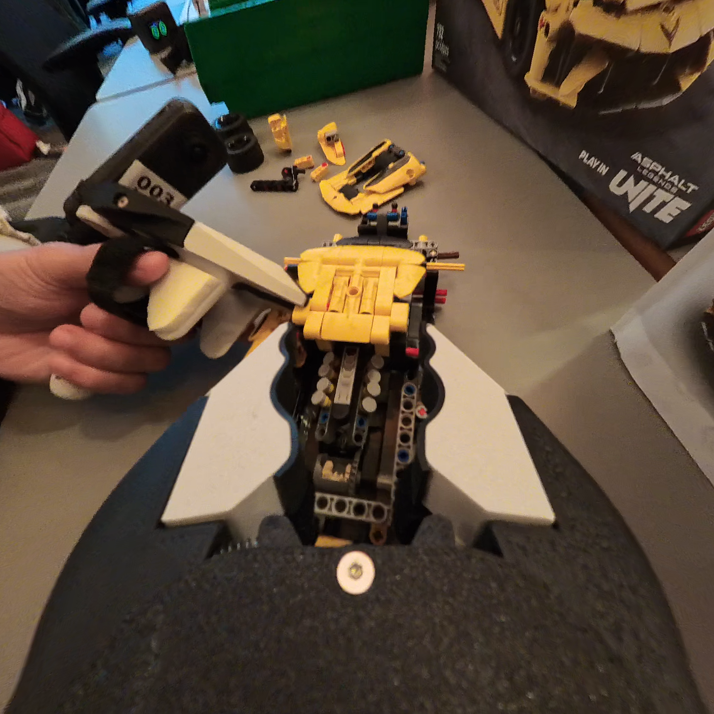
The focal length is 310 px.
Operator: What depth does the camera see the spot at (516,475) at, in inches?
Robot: I'd say 2.7 inches.
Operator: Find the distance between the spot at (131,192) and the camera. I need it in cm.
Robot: The camera is 15.3 centimeters from the spot at (131,192).
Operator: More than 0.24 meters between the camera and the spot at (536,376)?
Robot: No.
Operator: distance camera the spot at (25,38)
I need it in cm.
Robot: About 82.9 centimeters.
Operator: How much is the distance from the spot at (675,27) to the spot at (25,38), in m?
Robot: Roughly 1.389 meters in a straight line.
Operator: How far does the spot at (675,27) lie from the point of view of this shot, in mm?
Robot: 173 millimeters from the camera.
